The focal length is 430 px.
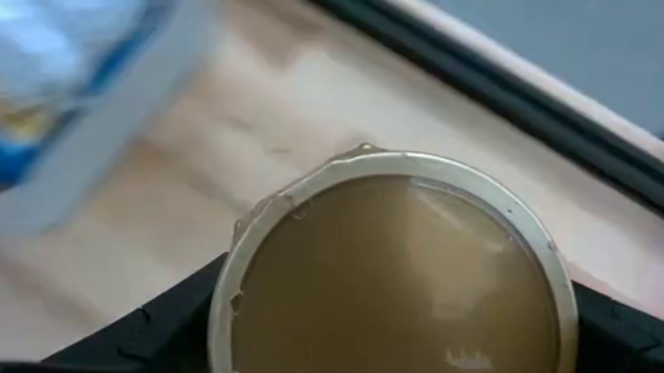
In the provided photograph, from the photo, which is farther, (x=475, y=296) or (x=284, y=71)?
(x=284, y=71)

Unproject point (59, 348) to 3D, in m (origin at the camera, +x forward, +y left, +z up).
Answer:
(0.238, 0.155, -0.092)

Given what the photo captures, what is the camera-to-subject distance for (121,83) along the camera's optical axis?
20.8 cm

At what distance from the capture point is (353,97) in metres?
0.265

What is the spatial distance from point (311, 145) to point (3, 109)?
0.489 feet

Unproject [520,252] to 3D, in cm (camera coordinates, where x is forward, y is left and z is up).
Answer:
(6.8, -3.0, -1.1)

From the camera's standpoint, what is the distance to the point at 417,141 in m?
0.259

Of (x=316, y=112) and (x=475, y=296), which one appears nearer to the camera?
(x=475, y=296)

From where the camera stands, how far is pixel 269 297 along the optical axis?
0.223 feet

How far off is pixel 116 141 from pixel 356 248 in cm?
21.6

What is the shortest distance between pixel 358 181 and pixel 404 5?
226 millimetres

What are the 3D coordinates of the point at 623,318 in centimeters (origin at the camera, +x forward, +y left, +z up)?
(6.8, -4.7, -2.1)

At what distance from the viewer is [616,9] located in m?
0.739

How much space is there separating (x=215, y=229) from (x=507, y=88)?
190 millimetres

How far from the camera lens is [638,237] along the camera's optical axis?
0.246m

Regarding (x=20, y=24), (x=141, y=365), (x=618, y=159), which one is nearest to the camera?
(x=141, y=365)

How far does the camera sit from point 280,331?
0.222 feet

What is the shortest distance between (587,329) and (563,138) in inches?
8.20

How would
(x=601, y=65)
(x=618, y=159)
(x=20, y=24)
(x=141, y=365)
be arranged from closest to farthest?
(x=141, y=365) → (x=20, y=24) → (x=618, y=159) → (x=601, y=65)

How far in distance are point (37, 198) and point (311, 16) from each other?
0.615ft

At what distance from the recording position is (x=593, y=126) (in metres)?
0.243

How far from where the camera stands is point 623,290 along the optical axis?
0.790ft
